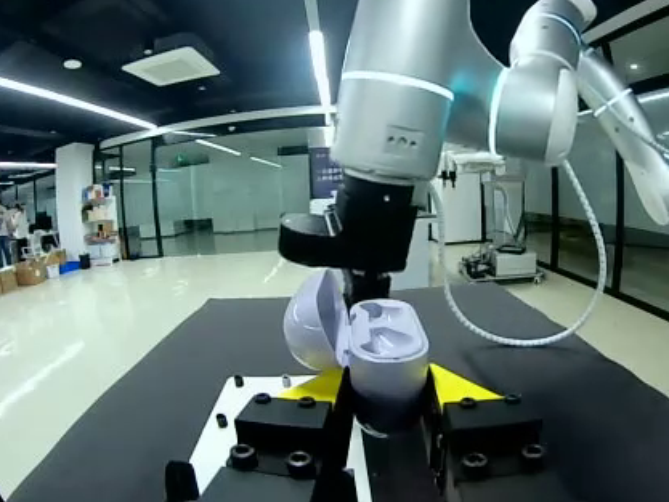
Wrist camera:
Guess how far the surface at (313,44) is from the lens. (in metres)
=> roughly 2.89 meters
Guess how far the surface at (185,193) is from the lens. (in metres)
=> roughly 5.22 meters
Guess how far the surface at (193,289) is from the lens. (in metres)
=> roughly 3.33 meters
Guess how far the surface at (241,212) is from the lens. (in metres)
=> roughly 5.17 meters
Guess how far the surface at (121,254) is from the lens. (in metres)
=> roughly 5.27 meters
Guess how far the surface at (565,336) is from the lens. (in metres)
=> roughly 0.39 meters
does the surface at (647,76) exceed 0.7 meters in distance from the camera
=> yep
